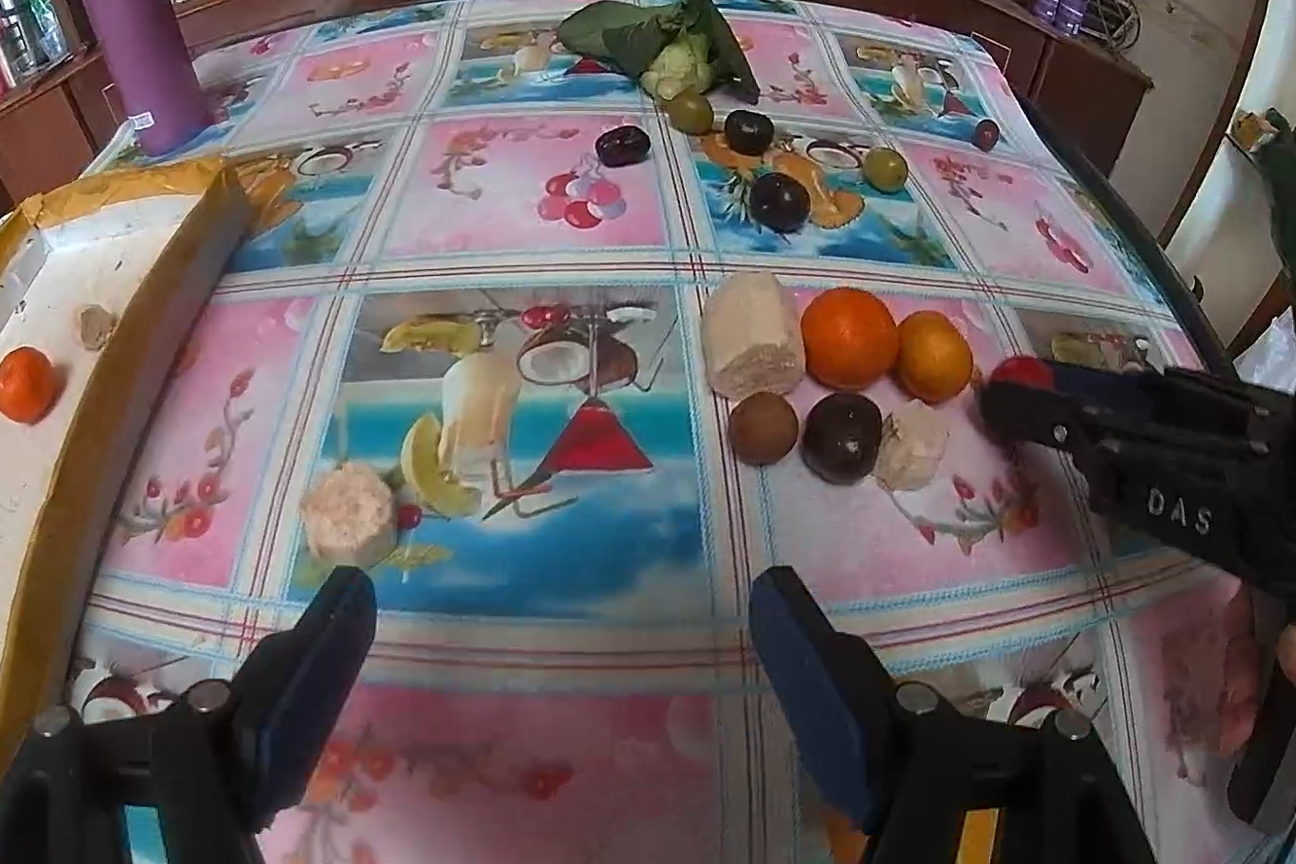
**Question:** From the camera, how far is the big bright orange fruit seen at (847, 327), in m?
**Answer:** About 0.175 m

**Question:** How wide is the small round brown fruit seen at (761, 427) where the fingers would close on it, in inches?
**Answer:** About 0.9 in

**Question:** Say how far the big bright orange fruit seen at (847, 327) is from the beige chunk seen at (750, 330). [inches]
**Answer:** About 1.4 in

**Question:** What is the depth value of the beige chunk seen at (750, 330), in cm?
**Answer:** About 17.5 cm

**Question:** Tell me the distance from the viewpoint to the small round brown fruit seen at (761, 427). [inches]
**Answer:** About 6.6 in

